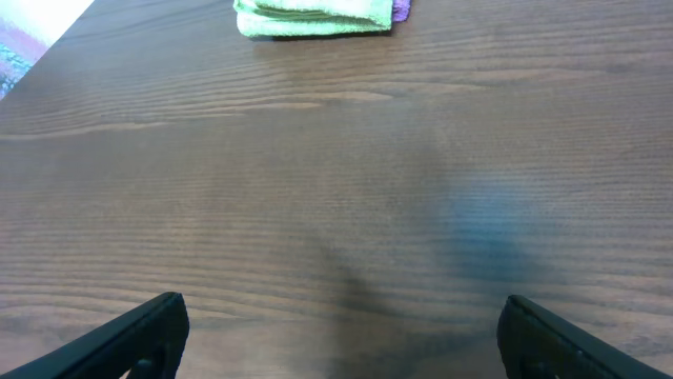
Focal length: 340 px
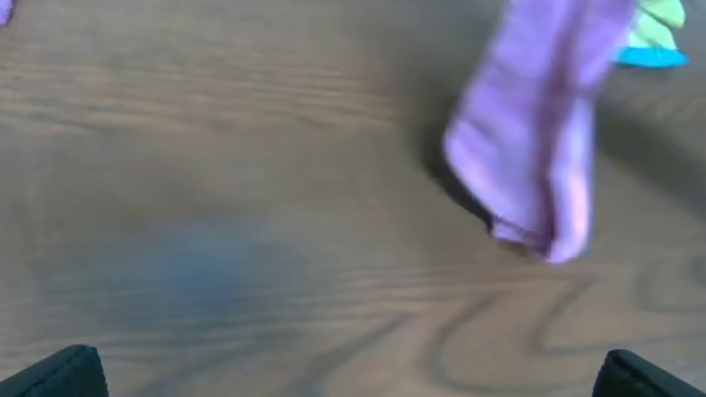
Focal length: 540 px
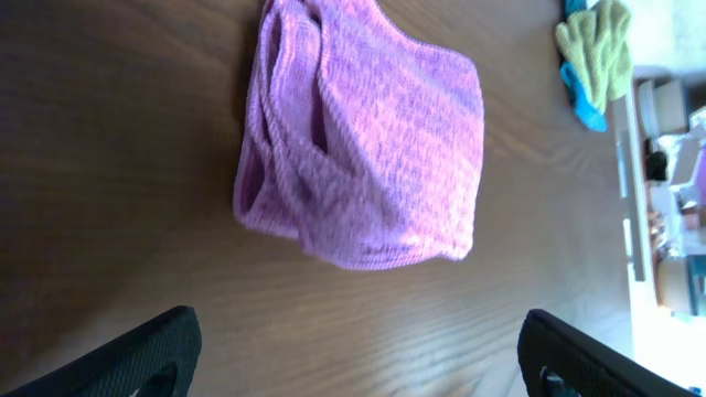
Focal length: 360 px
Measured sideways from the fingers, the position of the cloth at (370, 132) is 0.6 cm to the right.
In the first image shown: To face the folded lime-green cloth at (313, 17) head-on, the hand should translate 2.4 cm to the left and 7.7 cm up.
